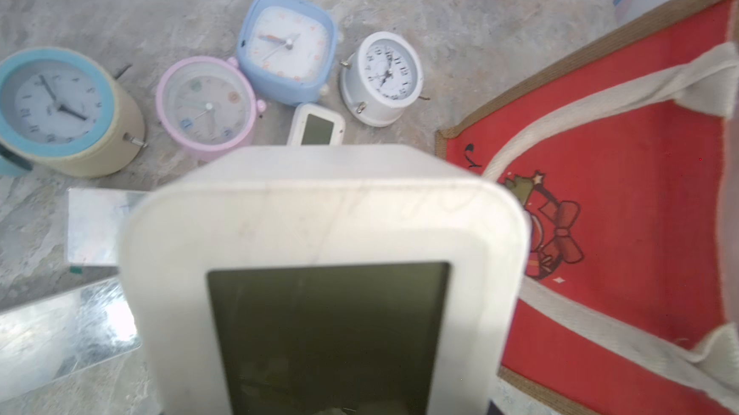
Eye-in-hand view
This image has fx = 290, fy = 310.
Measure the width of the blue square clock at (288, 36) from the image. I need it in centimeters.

It's about 8.9 cm across.

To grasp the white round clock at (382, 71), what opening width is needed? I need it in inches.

About 3.7 in.

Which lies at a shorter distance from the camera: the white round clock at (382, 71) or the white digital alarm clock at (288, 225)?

Closer: the white digital alarm clock

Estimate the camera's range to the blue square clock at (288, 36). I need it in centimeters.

28.7 cm from the camera.

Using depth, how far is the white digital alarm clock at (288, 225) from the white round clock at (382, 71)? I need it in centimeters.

Close to 30.4 cm.

